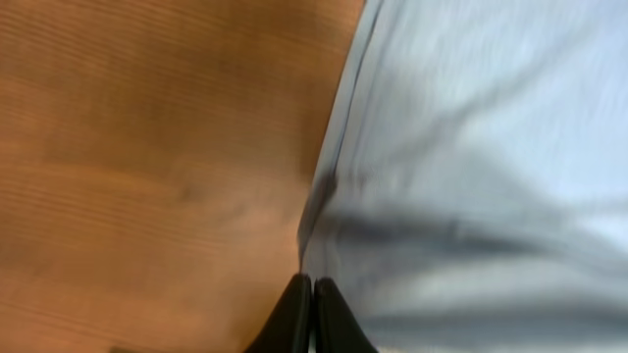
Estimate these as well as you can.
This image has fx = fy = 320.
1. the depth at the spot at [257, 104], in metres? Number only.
0.186
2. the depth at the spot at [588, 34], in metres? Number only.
0.160
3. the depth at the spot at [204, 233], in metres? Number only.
0.230
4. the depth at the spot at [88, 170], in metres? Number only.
0.211
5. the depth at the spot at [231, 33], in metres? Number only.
0.170
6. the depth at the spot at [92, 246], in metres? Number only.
0.241
